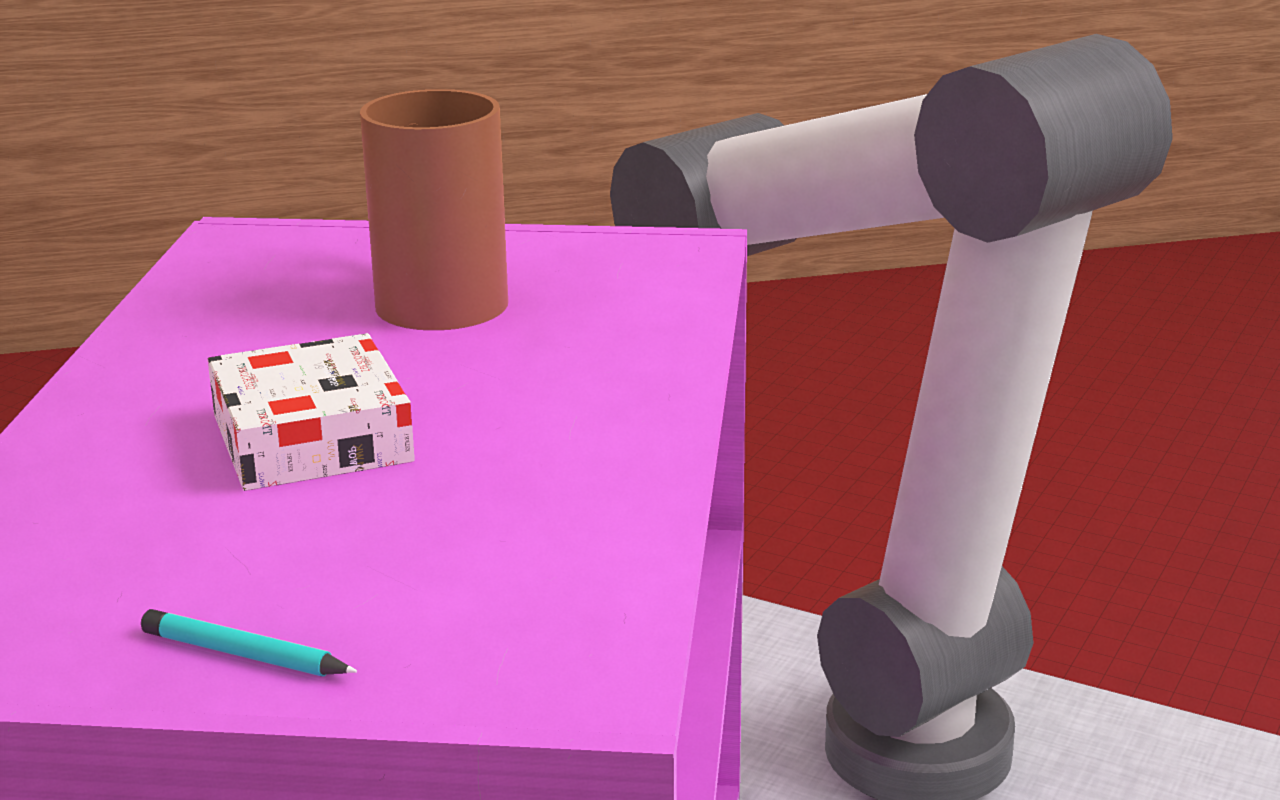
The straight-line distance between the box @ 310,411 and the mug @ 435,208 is 16 centimeters.
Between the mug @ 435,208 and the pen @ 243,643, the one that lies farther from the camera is the mug.
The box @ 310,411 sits 80 centimeters from the camera.
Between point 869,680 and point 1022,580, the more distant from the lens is point 1022,580.
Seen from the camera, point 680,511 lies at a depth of 78 centimeters.
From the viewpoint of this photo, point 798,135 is 118 centimeters away.
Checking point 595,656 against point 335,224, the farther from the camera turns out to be point 335,224.
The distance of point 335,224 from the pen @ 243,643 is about 46 centimeters.
